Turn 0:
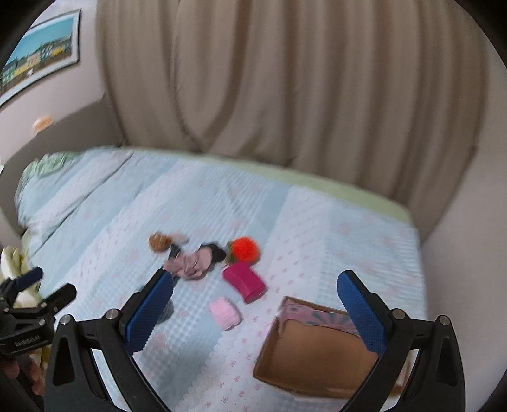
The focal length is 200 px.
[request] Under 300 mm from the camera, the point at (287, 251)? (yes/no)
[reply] No.
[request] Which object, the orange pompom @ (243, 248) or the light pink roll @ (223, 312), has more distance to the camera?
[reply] The orange pompom lies farther out.
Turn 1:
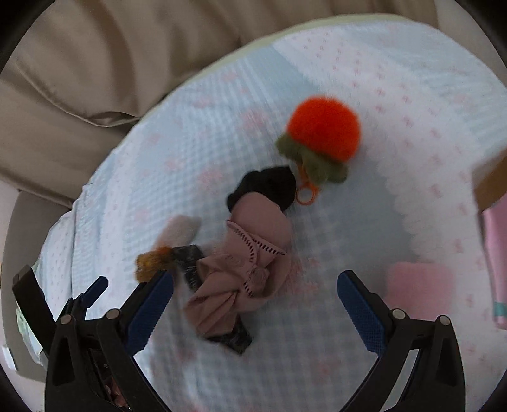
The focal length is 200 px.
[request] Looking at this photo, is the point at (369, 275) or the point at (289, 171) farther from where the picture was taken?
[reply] I think the point at (289, 171).
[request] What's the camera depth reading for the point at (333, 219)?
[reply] It's roughly 171 mm from the lens.
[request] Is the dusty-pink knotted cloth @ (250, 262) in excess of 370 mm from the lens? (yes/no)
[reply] No.
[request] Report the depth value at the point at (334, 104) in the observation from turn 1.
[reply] 146 mm or so.
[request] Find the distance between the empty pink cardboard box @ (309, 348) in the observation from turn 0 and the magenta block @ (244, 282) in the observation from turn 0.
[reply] Looks like 213 mm.
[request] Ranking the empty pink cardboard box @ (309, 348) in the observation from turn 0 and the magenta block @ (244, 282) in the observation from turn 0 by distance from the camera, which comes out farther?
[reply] It would be the magenta block.
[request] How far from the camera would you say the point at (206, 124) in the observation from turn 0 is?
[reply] Looks like 789 mm.
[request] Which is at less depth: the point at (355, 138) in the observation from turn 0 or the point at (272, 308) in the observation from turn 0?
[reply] Pretty sure it's the point at (272, 308) in the observation from turn 0.
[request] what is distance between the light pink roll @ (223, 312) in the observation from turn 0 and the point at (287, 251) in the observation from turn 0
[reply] I get 237 mm.
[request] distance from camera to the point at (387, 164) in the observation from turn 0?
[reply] Its depth is about 663 mm.
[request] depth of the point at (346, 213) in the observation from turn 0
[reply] I'd say 608 mm.
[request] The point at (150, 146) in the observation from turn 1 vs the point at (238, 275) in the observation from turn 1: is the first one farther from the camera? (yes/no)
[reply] Yes.
